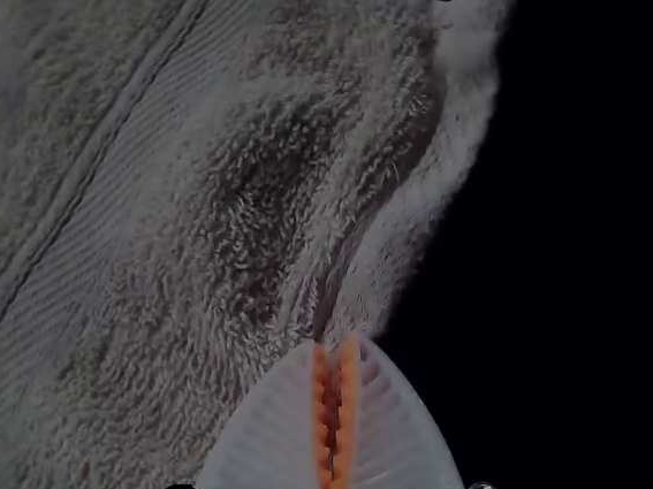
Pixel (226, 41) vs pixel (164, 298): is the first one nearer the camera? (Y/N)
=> N
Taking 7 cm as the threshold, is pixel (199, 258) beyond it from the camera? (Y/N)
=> Y
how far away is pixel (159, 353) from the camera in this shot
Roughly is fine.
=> About 12 cm
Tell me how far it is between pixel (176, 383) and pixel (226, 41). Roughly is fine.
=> About 8 cm
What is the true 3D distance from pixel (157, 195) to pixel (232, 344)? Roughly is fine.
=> About 3 cm
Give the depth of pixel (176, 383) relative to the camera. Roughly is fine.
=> About 12 cm
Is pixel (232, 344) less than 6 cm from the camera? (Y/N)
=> N
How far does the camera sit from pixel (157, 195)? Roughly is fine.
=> About 13 cm
